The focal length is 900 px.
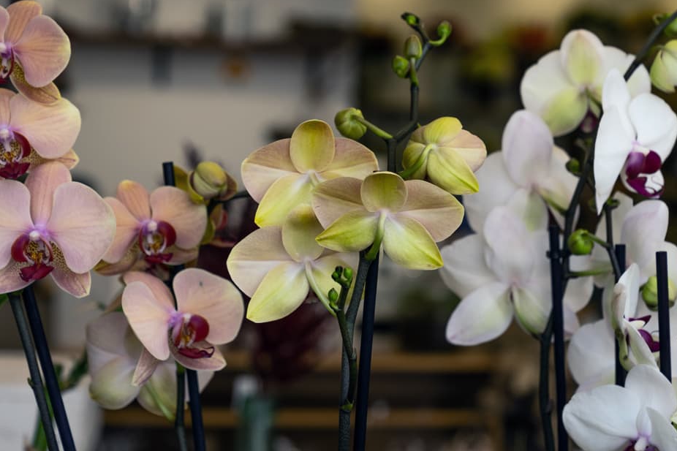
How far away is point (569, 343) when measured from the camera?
1.64ft

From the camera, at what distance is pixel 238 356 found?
3048mm

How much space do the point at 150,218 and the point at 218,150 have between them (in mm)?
4464

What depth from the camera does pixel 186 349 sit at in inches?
17.0

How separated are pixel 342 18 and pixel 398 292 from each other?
150 centimetres

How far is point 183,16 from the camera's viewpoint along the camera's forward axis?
4.75m

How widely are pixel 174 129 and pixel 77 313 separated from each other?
42.2 inches

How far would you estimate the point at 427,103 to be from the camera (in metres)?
5.68

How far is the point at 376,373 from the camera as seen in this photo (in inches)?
128

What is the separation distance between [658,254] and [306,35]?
14.0 ft

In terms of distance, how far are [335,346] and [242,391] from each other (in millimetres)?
216

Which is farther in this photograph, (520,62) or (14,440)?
(520,62)

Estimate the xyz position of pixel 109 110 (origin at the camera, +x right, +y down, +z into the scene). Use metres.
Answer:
(-1.20, -0.61, 4.79)

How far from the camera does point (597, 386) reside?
47 cm

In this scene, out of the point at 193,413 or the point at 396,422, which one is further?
the point at 396,422

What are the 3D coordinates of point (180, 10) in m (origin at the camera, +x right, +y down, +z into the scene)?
(-0.82, -1.12, 4.75)

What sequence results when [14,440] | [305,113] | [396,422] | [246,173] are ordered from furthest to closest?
[305,113] > [396,422] > [14,440] > [246,173]

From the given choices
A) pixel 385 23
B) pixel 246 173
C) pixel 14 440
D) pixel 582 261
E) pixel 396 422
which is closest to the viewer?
pixel 246 173

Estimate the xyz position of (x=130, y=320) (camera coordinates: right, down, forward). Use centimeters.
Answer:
(-10, 4, 42)

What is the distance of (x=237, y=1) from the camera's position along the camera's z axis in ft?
15.2

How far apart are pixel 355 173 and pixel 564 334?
0.19 meters

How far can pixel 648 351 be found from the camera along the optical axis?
408mm

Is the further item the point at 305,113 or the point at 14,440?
the point at 305,113
